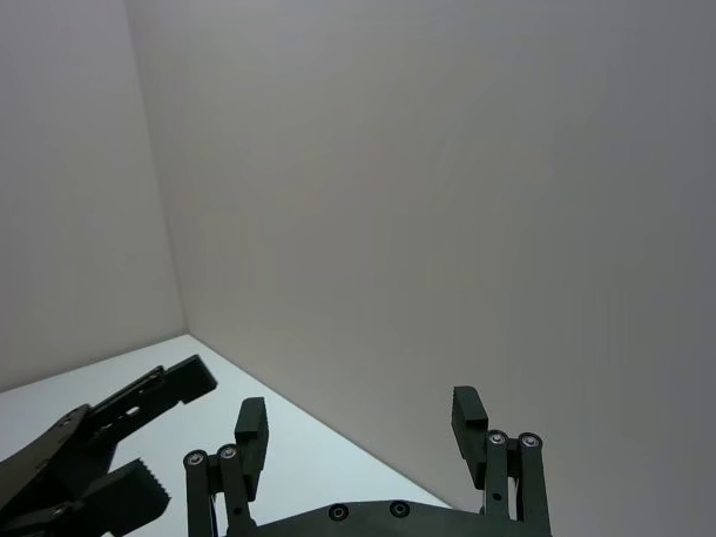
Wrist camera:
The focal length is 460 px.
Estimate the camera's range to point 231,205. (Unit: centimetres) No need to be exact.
61
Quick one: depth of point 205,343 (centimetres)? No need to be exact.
86
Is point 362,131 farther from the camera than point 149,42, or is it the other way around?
point 149,42
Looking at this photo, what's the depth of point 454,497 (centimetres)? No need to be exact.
43
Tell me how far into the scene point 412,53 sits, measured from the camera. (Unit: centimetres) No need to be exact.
33
